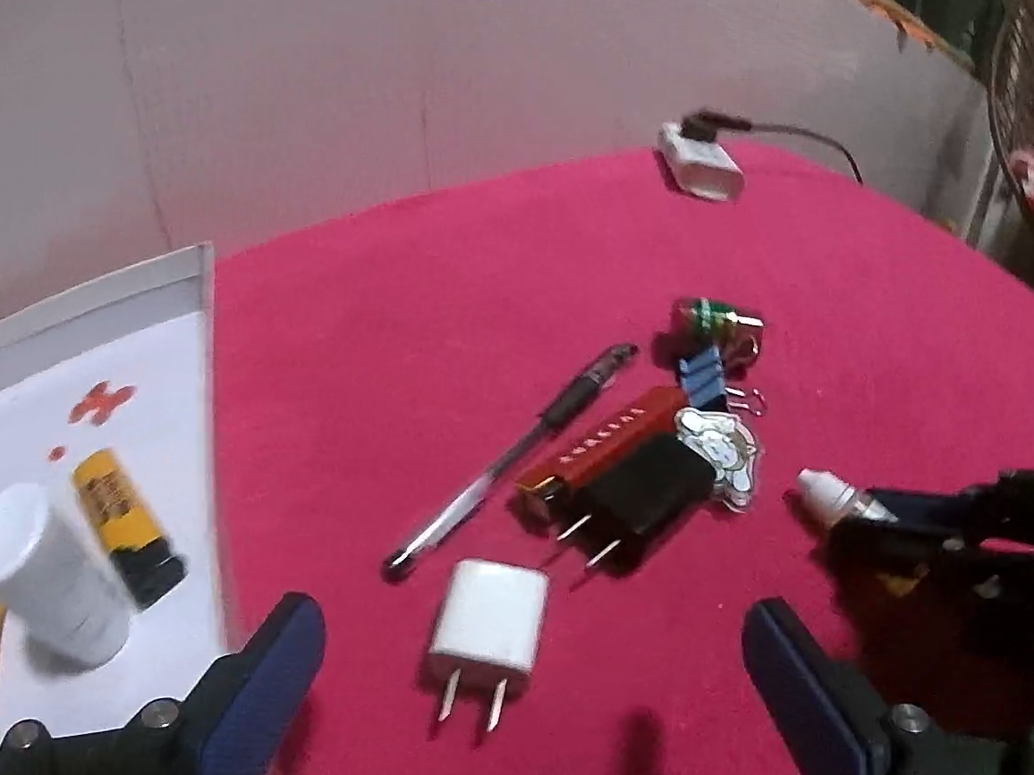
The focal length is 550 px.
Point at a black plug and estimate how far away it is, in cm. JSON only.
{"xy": [651, 489], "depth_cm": 17.1}
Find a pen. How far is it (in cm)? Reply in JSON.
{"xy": [581, 392], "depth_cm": 21.6}
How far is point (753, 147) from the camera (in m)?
0.517
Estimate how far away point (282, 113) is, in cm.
27.2
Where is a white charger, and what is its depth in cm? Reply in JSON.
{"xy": [487, 634], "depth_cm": 13.3}
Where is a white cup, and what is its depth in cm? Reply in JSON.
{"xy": [94, 614], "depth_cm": 12.4}
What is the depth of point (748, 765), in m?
0.130
